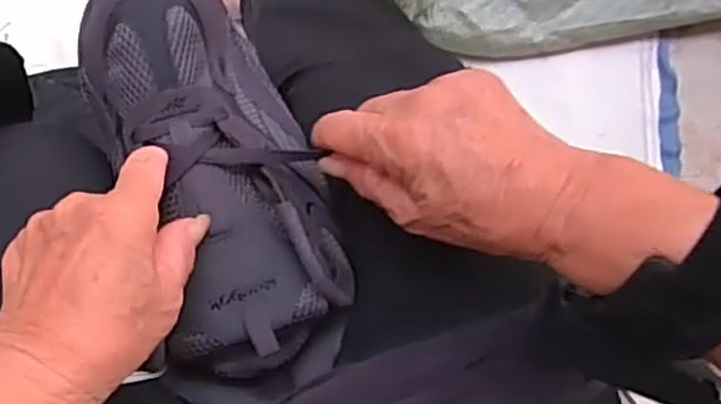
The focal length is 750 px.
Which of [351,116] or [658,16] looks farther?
[658,16]

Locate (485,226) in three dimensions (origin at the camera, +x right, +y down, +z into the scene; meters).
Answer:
(0.049, 0.010, 0.331)

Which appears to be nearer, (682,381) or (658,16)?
(682,381)

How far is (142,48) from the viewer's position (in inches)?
14.45

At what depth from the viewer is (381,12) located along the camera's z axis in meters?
0.496

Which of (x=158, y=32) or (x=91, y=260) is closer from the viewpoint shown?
(x=91, y=260)

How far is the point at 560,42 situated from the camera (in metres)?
0.813

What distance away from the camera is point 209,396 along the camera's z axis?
395 mm

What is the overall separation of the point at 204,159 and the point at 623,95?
0.598m

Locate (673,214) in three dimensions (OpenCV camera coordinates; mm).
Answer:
(111, 4, 303)

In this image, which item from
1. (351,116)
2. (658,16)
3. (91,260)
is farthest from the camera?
(658,16)

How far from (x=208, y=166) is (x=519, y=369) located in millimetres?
179

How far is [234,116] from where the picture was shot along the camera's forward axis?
39.3 cm

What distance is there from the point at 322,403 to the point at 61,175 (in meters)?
0.185

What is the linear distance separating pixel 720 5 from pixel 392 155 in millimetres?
619

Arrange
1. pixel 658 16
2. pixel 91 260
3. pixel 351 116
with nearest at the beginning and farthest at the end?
pixel 91 260, pixel 351 116, pixel 658 16

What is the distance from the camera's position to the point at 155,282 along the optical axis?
11.85 inches

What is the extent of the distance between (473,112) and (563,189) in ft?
0.156

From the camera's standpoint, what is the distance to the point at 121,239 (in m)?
0.290

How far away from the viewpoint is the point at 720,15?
0.824 meters

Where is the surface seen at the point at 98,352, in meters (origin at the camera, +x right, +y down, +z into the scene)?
(-0.099, 0.057, 0.274)

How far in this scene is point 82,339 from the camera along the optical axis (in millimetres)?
271

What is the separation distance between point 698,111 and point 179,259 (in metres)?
0.688
